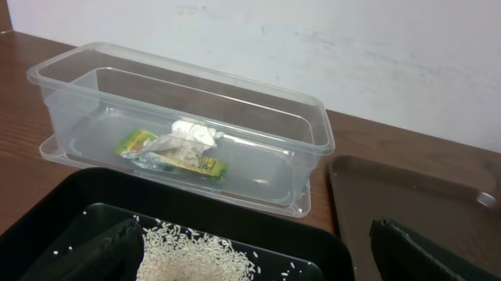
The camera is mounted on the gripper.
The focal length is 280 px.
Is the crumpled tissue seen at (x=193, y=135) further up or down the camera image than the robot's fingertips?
Up

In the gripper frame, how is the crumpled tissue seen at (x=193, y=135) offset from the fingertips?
Left 6.4cm, down 5.3cm, forward 18.4cm

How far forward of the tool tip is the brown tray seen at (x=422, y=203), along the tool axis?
25.2cm

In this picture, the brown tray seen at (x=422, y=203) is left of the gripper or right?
Right

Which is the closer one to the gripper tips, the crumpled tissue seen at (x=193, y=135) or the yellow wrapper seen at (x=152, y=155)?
The crumpled tissue

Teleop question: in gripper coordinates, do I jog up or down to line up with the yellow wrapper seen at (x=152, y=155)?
Down

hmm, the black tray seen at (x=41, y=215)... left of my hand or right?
Left

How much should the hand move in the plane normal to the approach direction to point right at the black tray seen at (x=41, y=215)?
Left 17.4cm, down 8.4cm

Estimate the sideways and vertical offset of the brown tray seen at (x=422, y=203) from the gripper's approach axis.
Right 25.1cm, down 20.0cm

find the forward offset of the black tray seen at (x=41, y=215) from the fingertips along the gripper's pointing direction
9.9cm

